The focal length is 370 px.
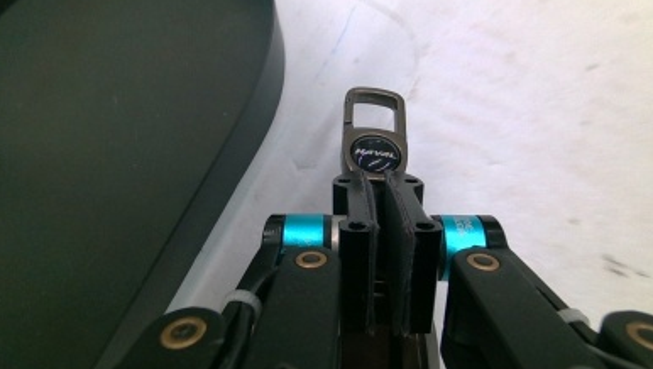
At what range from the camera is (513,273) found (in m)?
0.066

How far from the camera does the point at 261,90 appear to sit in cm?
14.8

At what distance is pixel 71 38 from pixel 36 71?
2.0 centimetres

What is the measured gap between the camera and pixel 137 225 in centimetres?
13.9

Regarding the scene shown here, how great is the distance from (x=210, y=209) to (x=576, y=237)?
138mm

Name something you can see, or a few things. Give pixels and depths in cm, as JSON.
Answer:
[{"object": "black oval plastic tray", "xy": [107, 151], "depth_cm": 14.6}, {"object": "round black badge", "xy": [374, 143], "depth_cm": 11.6}]

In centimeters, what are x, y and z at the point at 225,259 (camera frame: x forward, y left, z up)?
(13.6, 3.7, -2.8)

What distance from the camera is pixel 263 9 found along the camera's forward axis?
16.1 centimetres

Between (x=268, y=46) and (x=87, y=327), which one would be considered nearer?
(x=87, y=327)

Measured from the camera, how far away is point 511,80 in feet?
0.506

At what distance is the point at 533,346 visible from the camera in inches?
1.94

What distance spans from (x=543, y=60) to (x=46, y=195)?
21.1 centimetres

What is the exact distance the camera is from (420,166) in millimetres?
144

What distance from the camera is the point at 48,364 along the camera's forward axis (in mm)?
128

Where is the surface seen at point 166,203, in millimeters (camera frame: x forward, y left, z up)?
(141, 61, -7)

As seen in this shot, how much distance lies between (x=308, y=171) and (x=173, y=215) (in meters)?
0.054

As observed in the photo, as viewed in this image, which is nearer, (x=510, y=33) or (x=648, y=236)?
(x=648, y=236)
